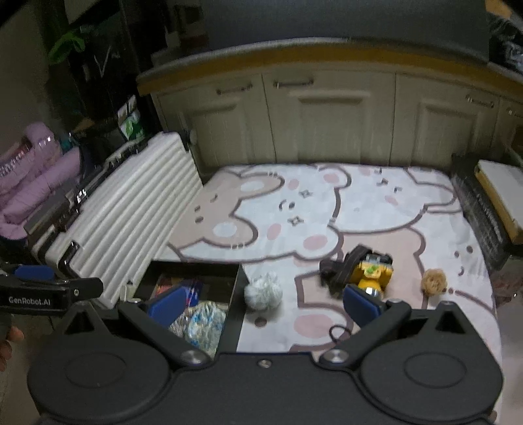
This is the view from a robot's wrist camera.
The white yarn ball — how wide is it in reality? Approximately 6.3 cm
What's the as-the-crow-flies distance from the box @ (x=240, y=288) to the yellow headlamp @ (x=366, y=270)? Approximately 20.8 cm
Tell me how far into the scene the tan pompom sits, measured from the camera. Approximately 34.4 cm
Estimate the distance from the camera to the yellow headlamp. Approximately 36.5 cm
